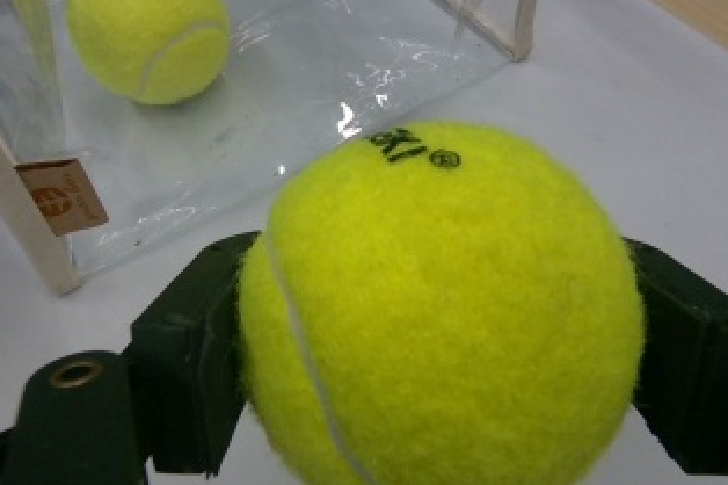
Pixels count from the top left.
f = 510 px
Prompt: How far should the jaws open to grab the small tan label?
Response: 19 millimeters

